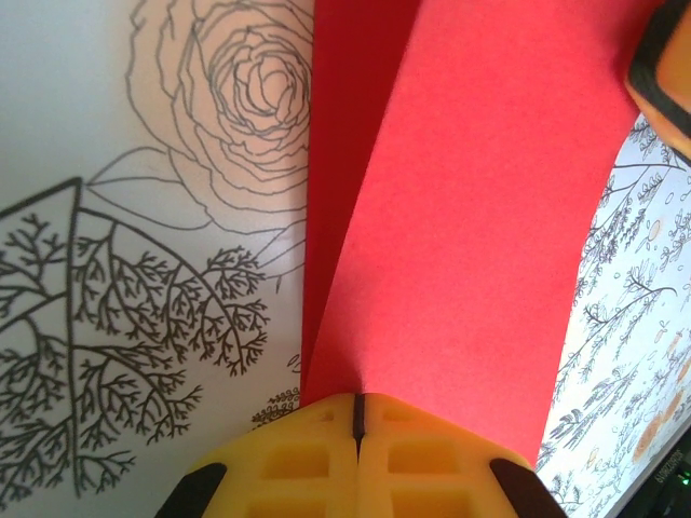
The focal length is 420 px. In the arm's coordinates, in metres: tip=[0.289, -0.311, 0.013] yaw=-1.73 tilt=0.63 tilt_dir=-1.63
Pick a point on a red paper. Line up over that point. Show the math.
Red paper: pixel (510, 118)
Where the gripper would land: (354, 410)
Gap right in the image ≈ 0.042 m
Gap up in the image ≈ 0.061 m
Image right, in the arm's axes = (cos(yaw), sin(yaw)) = (cos(-1.73), sin(-1.73)) = (-0.159, -0.987)
Image up, in the arm's axes = (-sin(yaw), cos(yaw)) = (0.987, -0.159)
Move = gap right * image right + gap up * image up = 0.042 * (-0.159, -0.987) + 0.061 * (0.987, -0.159) = (0.054, -0.051) m
Target = tip + move = (0.289, -0.311) + (0.054, -0.051) = (0.343, -0.362) m
Length of the move = sqrt(0.054^2 + (-0.051)^2) = 0.074 m
Lined up to begin with (within 0.02 m)? 0.074 >= 0.02, so no
